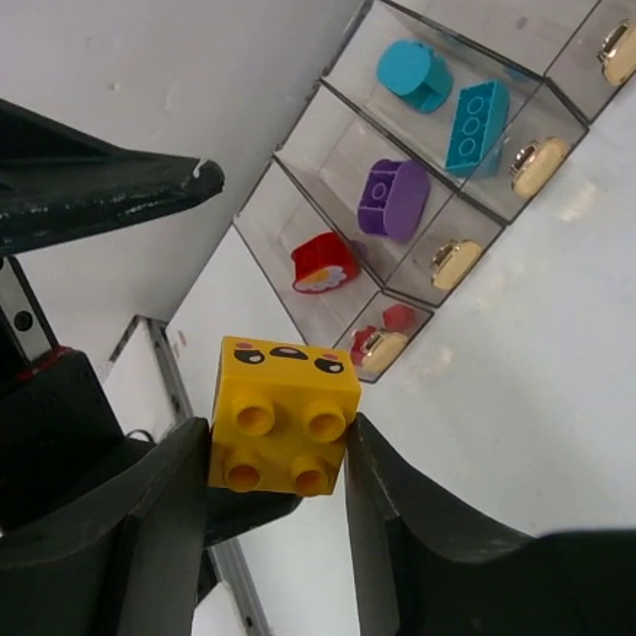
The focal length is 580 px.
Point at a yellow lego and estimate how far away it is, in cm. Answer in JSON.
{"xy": [288, 398], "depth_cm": 12.8}
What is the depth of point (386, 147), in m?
0.51
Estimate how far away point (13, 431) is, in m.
0.17
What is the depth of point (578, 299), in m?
0.36
